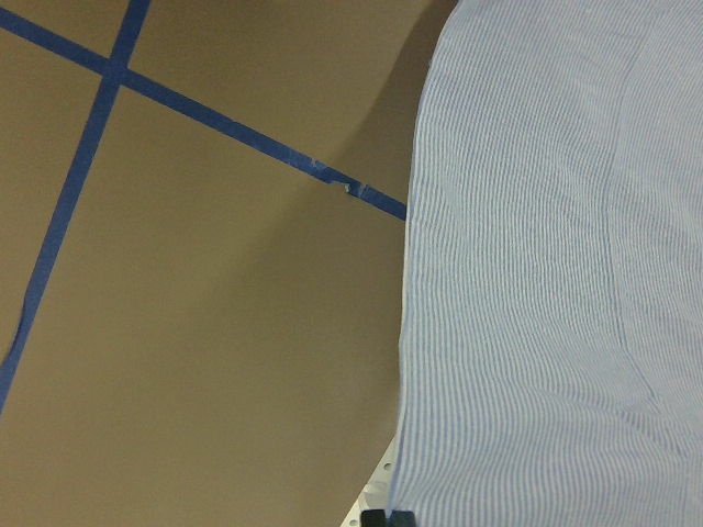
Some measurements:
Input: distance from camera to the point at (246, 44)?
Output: It's about 286 mm away.
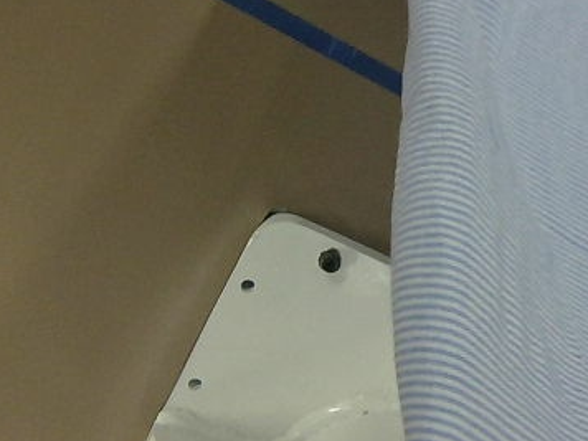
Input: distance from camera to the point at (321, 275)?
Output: It's about 371 mm away.
